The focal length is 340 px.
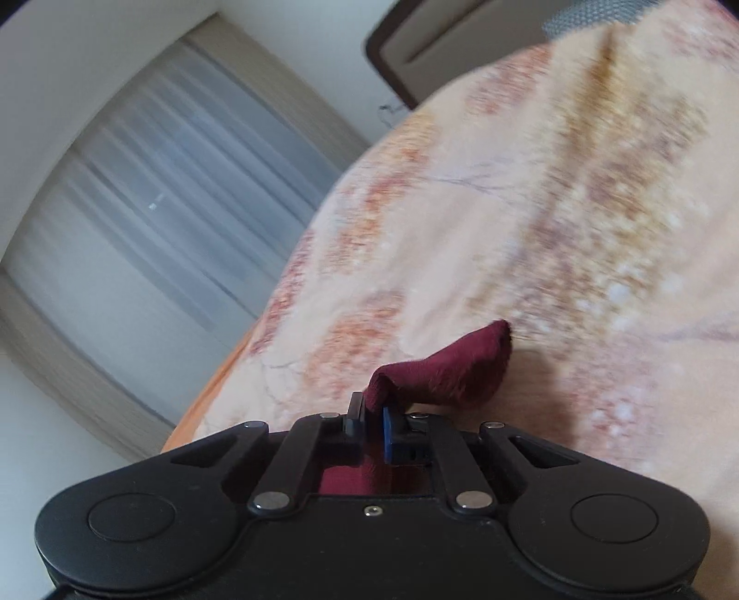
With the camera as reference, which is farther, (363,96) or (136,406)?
(136,406)

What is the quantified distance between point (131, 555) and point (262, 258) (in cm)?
257.0

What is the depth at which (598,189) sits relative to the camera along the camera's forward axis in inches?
7.71

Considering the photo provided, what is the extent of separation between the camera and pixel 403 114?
5.951ft

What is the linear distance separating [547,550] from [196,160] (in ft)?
8.90

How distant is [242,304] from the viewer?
8.005 feet

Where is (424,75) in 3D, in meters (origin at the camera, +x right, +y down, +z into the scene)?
(0.216, -1.072, 1.235)

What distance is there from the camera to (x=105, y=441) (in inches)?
83.15

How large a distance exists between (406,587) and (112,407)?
3.05 meters

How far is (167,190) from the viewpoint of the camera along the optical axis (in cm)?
205.6

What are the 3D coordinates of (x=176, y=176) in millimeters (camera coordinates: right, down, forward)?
(-1442, -1045, 2055)

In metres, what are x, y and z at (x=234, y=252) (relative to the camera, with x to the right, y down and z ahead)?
(-1.023, -0.493, 2.346)

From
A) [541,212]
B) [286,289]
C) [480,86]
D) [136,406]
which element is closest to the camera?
[541,212]

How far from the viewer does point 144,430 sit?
226.5 centimetres

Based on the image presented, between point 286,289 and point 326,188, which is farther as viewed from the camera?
point 326,188

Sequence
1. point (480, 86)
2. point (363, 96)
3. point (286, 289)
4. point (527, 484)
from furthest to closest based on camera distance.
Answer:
1. point (363, 96)
2. point (286, 289)
3. point (480, 86)
4. point (527, 484)

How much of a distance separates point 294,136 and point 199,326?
159.8cm

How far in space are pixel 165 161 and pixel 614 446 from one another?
2.76 m

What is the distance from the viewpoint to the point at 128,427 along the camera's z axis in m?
2.20

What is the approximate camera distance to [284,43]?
1791 mm

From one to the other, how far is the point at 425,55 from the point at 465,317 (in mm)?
1404

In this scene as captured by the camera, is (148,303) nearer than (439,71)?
No

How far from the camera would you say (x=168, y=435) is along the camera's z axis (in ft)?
7.75
